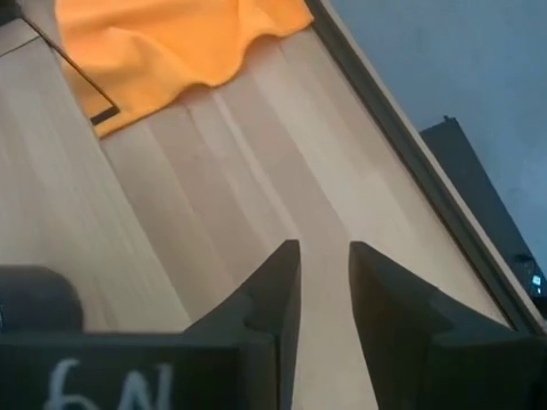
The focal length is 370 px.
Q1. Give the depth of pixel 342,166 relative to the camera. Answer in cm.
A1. 44.0 centimetres

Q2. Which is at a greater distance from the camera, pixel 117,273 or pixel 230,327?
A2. Pixel 117,273

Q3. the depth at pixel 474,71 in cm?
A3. 148.0 centimetres

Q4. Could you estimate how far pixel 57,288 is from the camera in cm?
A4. 25.6 centimetres

